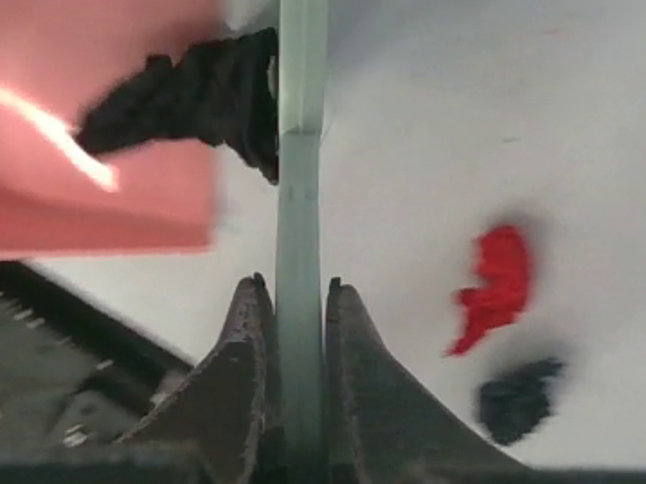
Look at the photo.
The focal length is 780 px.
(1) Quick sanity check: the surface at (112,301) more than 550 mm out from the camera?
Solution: No
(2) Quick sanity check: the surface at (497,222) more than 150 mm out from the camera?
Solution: Yes
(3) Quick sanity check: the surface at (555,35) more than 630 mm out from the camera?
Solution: No
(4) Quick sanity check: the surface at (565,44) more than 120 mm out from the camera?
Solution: Yes
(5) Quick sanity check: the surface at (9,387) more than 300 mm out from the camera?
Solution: Yes
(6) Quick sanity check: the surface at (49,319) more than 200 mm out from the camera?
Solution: Yes
